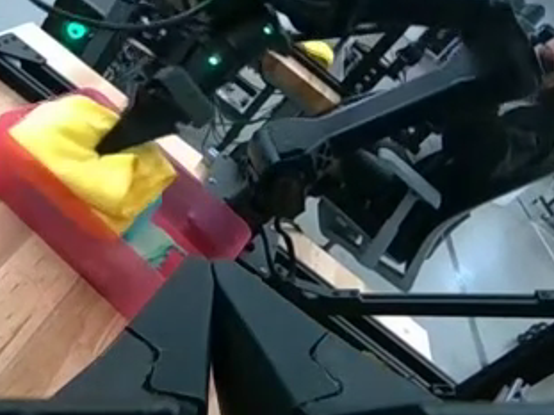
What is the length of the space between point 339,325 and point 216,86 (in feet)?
1.191

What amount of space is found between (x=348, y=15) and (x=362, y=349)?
409 mm

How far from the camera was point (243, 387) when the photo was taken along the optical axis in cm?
7.8

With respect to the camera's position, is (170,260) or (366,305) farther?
(366,305)

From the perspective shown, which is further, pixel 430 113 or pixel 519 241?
pixel 519 241

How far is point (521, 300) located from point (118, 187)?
47.4 centimetres

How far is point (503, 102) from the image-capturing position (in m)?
0.620

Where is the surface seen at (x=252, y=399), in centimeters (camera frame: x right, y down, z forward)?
(-0.3, 2.5, 7.5)

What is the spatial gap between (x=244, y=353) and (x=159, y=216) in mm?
596

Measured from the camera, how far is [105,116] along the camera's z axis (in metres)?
0.577

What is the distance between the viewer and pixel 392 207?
0.676 meters

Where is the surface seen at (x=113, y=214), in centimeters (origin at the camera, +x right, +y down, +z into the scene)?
(-15.0, 0.7, 51.2)

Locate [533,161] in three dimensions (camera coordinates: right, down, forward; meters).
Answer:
(0.270, -0.051, 0.680)

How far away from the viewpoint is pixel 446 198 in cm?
67.7

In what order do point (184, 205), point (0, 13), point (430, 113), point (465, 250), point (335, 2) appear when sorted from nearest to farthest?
point (335, 2)
point (430, 113)
point (184, 205)
point (0, 13)
point (465, 250)

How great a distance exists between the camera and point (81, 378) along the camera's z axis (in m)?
0.059

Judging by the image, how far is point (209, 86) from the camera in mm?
524

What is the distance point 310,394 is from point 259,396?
0.013 meters

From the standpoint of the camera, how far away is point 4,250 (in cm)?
47.5

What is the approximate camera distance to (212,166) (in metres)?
0.819

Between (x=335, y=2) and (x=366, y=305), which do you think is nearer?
(x=335, y=2)

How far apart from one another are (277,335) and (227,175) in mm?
697

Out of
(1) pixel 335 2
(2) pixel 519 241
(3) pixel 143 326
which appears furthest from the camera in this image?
(2) pixel 519 241
